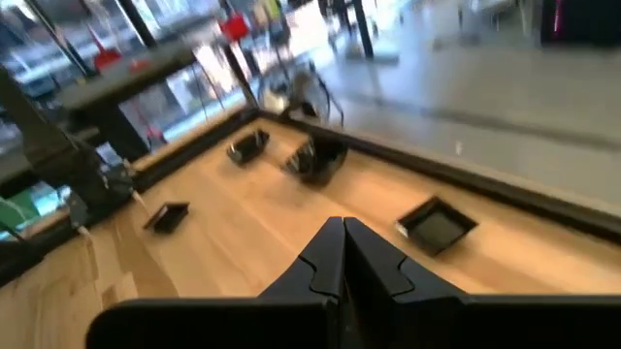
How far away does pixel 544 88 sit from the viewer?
6.511 feet

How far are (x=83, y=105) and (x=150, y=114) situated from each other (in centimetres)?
272.5

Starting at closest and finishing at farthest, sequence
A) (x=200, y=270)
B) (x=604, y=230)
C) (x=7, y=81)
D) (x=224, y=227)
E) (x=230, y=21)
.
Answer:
(x=604, y=230)
(x=200, y=270)
(x=224, y=227)
(x=7, y=81)
(x=230, y=21)

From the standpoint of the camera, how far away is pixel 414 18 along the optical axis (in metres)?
3.976

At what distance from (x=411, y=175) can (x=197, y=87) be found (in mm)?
3565

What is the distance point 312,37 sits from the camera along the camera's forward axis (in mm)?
3649

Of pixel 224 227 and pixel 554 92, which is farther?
pixel 554 92

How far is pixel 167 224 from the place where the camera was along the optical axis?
504 millimetres

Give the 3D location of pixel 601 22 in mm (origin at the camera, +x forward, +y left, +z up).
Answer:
(2041, -1864, 999)

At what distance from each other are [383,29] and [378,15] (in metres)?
0.201

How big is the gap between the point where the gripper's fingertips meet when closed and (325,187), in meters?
0.351

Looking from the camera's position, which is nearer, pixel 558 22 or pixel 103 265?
pixel 103 265

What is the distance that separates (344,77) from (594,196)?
7.945ft

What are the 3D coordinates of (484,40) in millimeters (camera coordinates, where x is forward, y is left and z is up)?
(2827, -1531, 1227)

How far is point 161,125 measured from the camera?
11.461ft

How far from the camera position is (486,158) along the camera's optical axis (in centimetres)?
166.8

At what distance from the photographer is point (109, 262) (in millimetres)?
489

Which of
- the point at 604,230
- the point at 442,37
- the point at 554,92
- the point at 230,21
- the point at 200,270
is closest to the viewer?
the point at 604,230

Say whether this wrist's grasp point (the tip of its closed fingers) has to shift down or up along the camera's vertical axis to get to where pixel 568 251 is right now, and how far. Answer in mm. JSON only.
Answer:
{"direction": "down", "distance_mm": 49}

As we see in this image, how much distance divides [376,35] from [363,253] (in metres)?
4.292

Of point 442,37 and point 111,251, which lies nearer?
point 111,251

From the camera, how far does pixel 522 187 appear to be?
0.325 m

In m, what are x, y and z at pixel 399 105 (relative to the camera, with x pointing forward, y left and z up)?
(2.424, -0.643, 0.542)

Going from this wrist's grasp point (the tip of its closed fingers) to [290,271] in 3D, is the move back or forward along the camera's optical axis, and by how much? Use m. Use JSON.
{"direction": "back", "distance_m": 0.042}

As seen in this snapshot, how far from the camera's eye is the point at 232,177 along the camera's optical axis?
570 millimetres

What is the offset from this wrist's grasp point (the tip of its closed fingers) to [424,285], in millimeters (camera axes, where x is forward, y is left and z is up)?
(-49, -10, -3)

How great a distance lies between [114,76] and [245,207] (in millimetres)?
959
